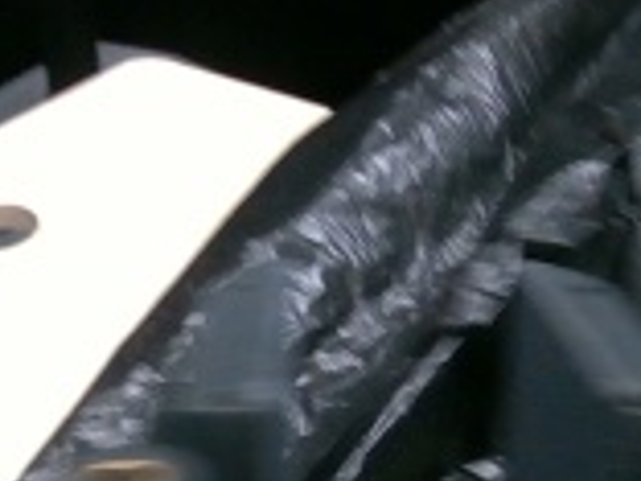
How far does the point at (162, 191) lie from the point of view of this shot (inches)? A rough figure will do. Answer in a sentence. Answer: The estimated depth of the point at (162, 191) from the camera is 22 in.
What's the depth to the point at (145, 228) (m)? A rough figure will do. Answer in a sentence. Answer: The point at (145, 228) is at a depth of 0.53 m.
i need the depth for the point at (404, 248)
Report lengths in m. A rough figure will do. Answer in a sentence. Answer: The point at (404, 248) is at a depth of 0.14 m.
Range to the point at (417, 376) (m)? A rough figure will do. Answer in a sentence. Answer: The depth of the point at (417, 376) is 0.12 m.
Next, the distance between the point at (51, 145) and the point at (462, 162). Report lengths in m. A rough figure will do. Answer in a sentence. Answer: The Euclidean distance from the point at (51, 145) to the point at (462, 162) measures 0.49 m.
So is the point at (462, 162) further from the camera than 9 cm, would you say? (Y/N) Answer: Y
